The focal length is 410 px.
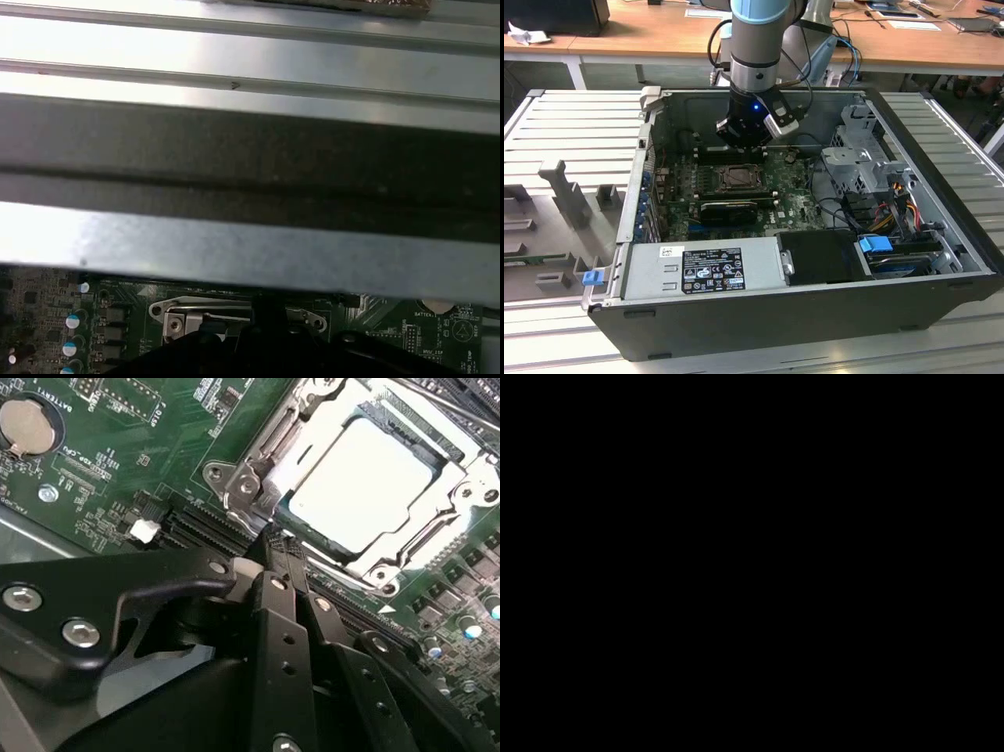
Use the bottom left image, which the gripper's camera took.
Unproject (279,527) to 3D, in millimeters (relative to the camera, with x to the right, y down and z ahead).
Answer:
(12, -15, 164)

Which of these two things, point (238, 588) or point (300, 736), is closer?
point (300, 736)

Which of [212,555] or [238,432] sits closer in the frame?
[212,555]

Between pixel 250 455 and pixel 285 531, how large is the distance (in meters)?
0.034

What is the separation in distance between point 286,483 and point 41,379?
0.094m

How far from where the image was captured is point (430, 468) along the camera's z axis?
150mm

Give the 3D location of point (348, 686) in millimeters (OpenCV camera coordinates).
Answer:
(21, 26, 87)

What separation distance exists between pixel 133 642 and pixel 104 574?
0.017 m

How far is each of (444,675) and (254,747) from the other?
19.0cm

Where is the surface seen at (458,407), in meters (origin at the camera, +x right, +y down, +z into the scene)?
(0.073, -0.055, 0.144)

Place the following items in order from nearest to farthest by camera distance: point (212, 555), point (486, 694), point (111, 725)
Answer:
point (111, 725)
point (212, 555)
point (486, 694)

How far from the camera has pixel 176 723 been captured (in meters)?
0.066

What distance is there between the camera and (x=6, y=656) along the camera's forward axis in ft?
0.214

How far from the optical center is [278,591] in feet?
0.379

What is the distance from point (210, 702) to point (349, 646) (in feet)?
0.164

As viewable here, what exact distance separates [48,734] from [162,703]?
0.018m

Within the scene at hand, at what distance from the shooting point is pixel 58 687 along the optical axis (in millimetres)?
66

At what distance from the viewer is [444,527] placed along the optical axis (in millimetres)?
164

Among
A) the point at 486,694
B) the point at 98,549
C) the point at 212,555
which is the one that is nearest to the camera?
the point at 212,555

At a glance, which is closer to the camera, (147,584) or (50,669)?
(50,669)

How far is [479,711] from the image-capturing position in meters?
0.224

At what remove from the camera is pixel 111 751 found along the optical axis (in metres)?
0.057

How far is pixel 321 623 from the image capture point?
11.2cm
